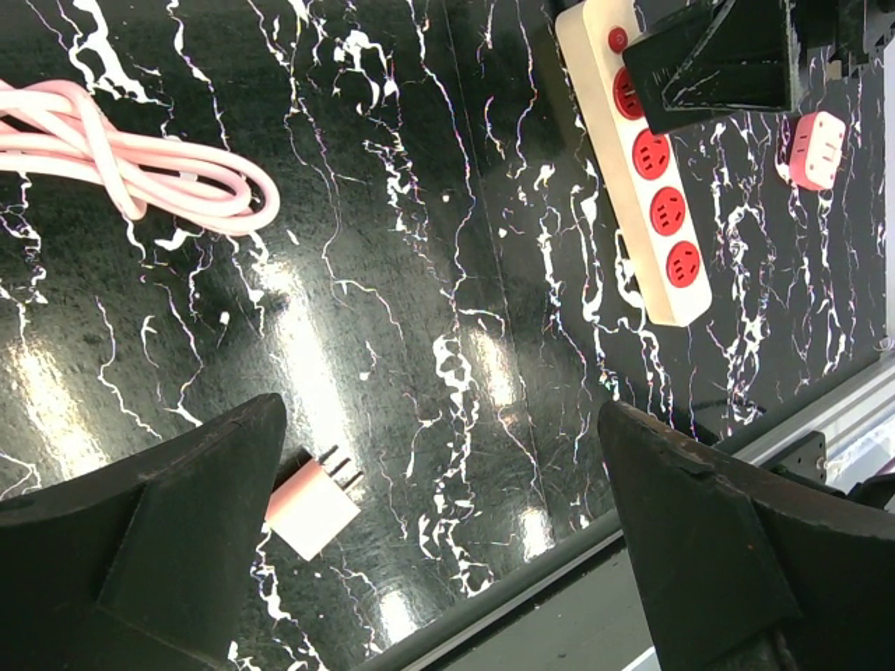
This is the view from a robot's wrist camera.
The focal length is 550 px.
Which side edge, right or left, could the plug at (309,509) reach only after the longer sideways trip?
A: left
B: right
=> B
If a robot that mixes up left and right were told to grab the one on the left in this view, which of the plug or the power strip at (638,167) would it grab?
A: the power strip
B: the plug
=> A
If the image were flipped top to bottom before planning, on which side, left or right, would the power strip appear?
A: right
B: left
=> A
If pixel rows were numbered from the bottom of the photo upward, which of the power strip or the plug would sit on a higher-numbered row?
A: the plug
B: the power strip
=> B
